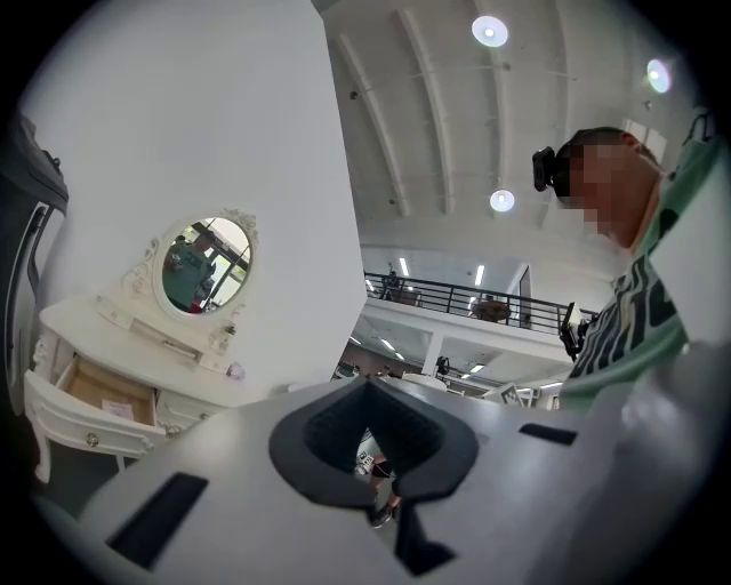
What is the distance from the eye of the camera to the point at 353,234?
1.845 meters

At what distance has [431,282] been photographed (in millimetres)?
4127

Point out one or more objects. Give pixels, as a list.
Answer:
- open drawer (96,399)

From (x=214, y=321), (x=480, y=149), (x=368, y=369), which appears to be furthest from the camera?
(x=368, y=369)

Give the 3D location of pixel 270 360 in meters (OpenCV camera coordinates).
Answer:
(-0.694, 0.514, 1.134)

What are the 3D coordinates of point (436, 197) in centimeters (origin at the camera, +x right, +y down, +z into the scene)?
(210.4, -272.5, 441.5)

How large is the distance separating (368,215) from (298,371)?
5.487m

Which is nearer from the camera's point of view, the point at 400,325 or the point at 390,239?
the point at 400,325

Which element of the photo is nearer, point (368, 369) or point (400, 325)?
point (400, 325)

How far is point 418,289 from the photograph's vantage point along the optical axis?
426.5 centimetres

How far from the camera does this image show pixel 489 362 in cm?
355.8

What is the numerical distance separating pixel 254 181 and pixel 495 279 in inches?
245.87

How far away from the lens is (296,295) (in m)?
1.291

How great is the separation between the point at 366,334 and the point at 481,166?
232.41 inches

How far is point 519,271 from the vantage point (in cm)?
407.8

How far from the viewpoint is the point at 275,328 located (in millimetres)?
1158

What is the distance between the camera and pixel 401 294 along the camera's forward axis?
4.236 metres

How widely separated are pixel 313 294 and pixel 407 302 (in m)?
3.044
